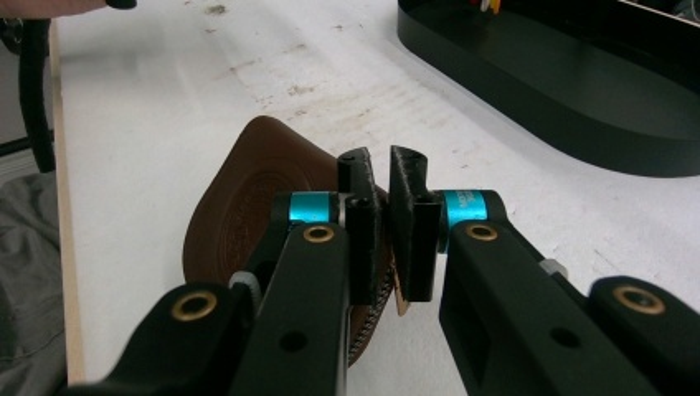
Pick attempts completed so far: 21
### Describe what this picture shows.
A black two-jaw gripper is held over a brown leather item with a stitched edge on a white work surface, with a dark tray at the upper right.

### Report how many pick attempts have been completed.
21 pick attempts

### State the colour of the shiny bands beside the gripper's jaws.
The shiny bands are bright blue.

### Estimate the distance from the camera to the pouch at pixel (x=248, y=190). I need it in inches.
About 5.7 in

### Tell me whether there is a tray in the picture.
Yes, there is a tray at the upper right.

